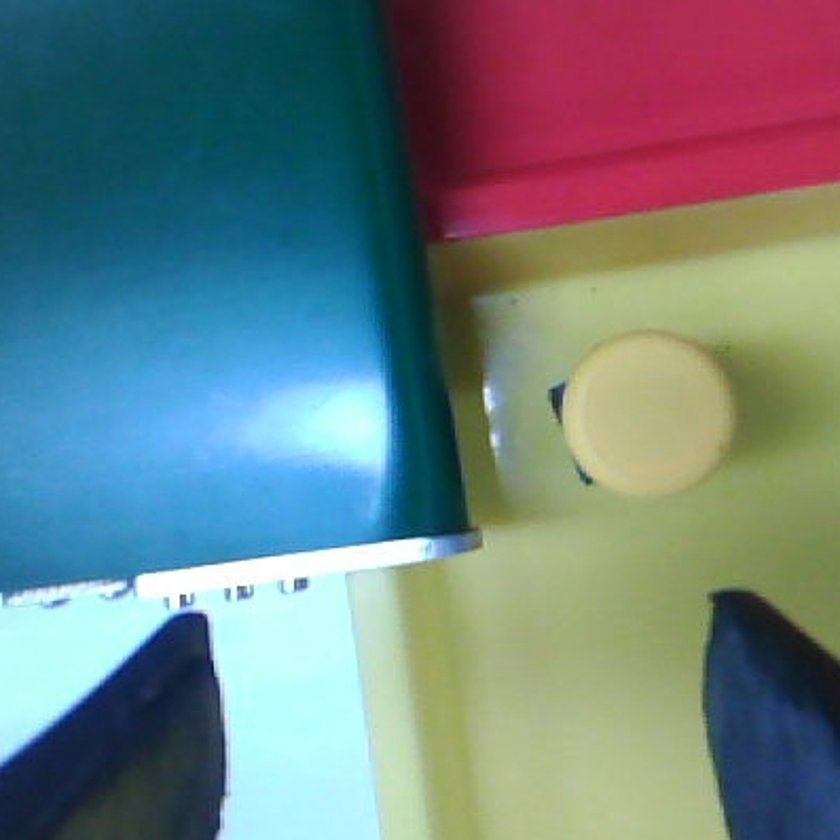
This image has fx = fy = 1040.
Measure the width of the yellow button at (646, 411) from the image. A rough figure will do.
4 cm

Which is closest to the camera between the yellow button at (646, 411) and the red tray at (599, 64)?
the yellow button

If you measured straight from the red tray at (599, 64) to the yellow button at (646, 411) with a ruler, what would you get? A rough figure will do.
13 cm

